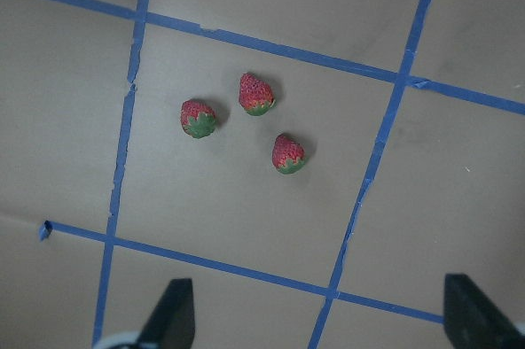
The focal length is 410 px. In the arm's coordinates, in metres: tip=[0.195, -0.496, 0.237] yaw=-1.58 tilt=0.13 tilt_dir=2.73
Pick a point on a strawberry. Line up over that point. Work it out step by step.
Strawberry: pixel (254, 96)
Where the gripper would land: (312, 142)
Offset right in the picture ≈ -0.049 m
Offset up in the picture ≈ 0.049 m
Picture right, in the arm's axes = (cos(yaw), sin(yaw)) = (cos(-1.58), sin(-1.58)) = (-0.009, -1.000)
Picture up, in the arm's axes = (-sin(yaw), cos(yaw)) = (1.000, -0.009)
Move = offset right · picture right + offset up · picture up = -0.049 · (-0.009, -1.000) + 0.049 · (1.000, -0.009) = (0.049, 0.049) m
New position = tip + move = (0.195, -0.496) + (0.049, 0.049) = (0.244, -0.447) m
Length of the move = √(0.049² + 0.049²) = 0.069 m
Lined up already (within 0.02 m)? 0.069 ≥ 0.02, so no
